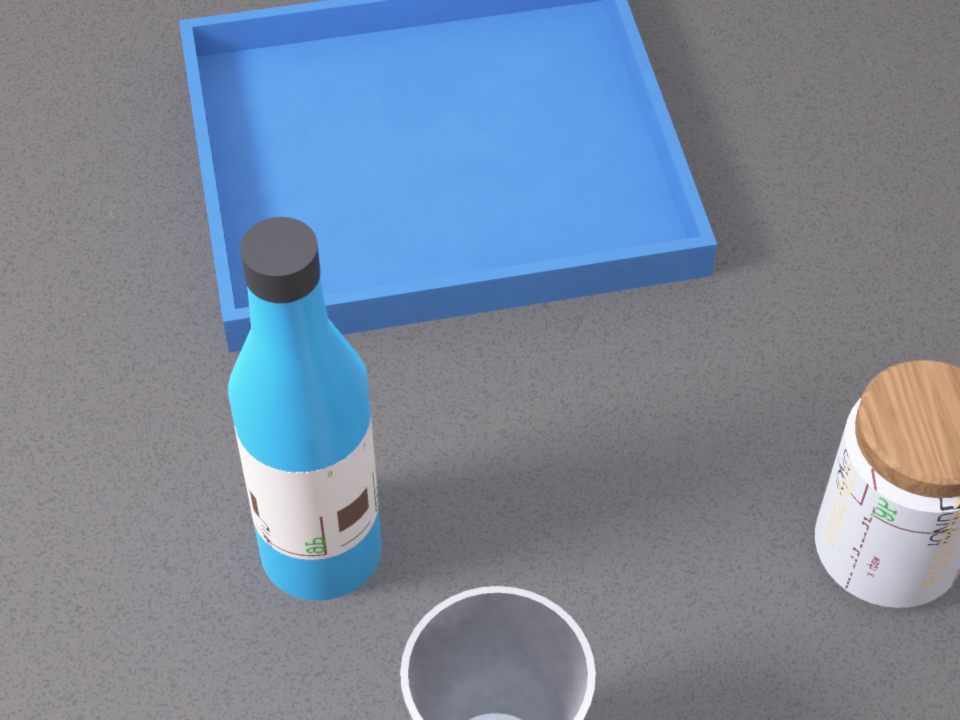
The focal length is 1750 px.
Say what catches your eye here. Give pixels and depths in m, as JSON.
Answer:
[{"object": "bottle", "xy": [303, 423], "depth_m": 0.729}, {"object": "jar", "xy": [897, 489], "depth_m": 0.769}]

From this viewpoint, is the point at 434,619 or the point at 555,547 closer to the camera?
the point at 434,619

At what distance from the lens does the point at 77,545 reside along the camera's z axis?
2.832 feet

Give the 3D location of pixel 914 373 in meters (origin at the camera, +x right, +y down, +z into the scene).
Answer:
(0.195, 0.006, 0.786)

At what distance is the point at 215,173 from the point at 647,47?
277 mm

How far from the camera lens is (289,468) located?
29.55 inches

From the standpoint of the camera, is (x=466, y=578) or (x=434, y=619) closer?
(x=434, y=619)

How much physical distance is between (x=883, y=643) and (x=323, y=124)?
441 millimetres

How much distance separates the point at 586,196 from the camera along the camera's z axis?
99.6 cm

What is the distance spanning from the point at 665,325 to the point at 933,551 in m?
0.212

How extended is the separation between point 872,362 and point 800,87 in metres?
0.206

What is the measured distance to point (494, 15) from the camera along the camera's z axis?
3.555 feet

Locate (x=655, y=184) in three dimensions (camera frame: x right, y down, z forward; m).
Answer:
(0.101, -0.101, 1.001)

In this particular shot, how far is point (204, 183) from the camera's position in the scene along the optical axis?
3.176 feet

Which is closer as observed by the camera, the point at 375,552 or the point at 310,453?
the point at 310,453

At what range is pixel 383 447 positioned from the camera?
0.898 meters

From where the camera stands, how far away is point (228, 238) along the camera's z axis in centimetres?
97.7

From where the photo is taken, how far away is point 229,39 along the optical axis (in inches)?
41.56
